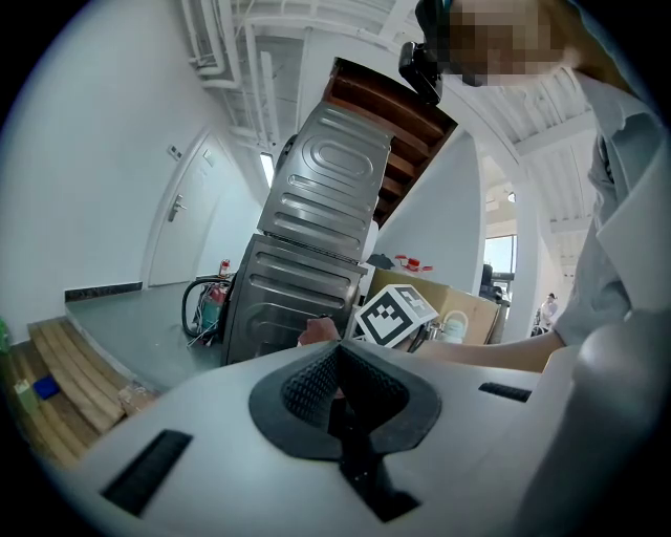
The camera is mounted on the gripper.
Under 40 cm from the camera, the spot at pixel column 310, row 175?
Nope.
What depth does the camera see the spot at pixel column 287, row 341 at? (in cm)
Maybe 63.1 cm.
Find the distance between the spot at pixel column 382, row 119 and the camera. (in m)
Approximately 1.204 m.
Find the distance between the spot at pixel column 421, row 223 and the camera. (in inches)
Depth: 60.4 in.
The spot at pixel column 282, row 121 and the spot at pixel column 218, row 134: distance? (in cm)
They're about 91.3 cm apart.
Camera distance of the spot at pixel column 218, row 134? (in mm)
1476 mm, roughly.
